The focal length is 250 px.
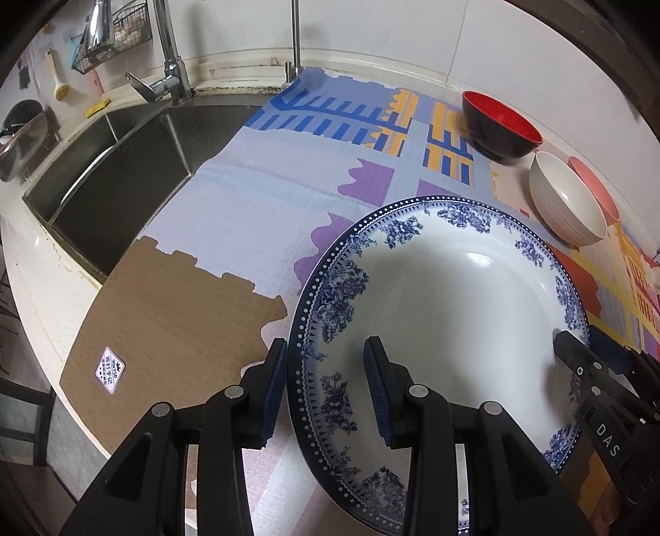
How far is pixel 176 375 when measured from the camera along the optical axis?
129 mm

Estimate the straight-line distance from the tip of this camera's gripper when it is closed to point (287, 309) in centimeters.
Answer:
3.6

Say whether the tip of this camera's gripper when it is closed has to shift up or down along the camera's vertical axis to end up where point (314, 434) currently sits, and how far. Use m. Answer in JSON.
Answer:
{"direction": "down", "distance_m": 0.026}

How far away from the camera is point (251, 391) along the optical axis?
0.076 metres

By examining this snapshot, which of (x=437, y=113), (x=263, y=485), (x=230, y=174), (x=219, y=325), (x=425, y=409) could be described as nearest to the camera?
(x=425, y=409)

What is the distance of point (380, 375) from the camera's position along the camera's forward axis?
8.4 centimetres

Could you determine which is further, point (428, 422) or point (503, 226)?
point (503, 226)

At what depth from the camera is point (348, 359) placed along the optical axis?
117 millimetres

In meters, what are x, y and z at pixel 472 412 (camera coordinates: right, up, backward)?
(0.048, -0.044, -0.065)

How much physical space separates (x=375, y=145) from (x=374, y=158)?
0.026m

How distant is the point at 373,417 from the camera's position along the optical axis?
0.104m

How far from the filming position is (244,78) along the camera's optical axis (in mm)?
358

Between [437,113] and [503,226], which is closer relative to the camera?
[503,226]

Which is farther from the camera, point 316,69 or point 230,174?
point 316,69

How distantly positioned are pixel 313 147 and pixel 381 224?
0.143 meters

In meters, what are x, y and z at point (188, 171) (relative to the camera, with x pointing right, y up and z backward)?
(-0.153, 0.120, -0.232)

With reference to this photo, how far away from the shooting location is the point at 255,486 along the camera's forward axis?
4.00 inches

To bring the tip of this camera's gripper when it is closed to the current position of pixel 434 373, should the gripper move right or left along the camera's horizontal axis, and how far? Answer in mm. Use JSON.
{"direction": "right", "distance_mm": 55}

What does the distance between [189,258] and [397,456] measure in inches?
7.16

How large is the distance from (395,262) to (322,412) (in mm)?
90

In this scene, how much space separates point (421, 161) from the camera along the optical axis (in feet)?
0.758

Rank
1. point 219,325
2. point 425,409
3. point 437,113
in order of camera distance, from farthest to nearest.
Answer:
point 437,113
point 219,325
point 425,409

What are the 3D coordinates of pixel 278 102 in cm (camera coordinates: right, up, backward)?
(-6.6, 24.1, -27.8)

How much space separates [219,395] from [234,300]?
0.296ft

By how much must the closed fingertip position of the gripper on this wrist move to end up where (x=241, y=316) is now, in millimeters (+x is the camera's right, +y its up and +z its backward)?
(-52, 12, -18)

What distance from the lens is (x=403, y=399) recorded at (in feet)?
0.235

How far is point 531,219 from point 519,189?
0.051 meters
